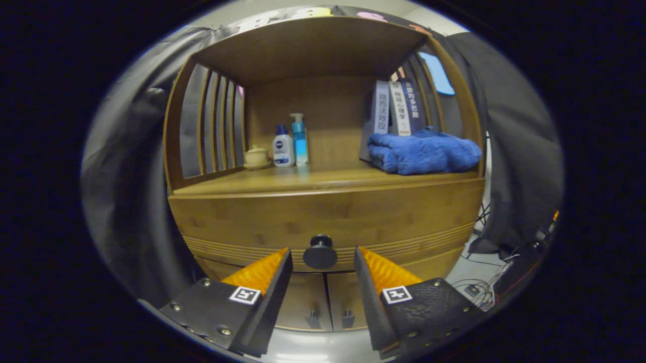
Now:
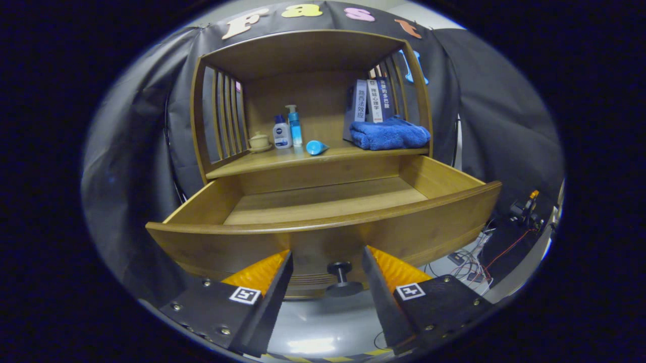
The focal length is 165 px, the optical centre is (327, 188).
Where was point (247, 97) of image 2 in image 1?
[250, 103]
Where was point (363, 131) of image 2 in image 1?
[386, 145]
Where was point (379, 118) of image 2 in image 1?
[406, 131]
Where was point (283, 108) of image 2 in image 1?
[288, 117]
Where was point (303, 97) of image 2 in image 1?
[312, 105]
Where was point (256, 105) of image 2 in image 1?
[259, 113]
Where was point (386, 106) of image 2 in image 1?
[415, 114]
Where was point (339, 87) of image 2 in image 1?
[355, 95]
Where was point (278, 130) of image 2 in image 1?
[279, 143]
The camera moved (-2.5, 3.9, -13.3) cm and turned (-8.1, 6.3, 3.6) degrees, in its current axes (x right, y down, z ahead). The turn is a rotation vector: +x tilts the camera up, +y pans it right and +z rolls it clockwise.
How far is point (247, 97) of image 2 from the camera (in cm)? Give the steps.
Same point in image 1: (250, 103)
Lens distortion: too large to triangulate
Depth ≈ 52.8 cm
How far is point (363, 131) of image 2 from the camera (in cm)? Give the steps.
Same point in image 1: (386, 145)
Lens distortion: too large to triangulate
Depth ≈ 36.0 cm
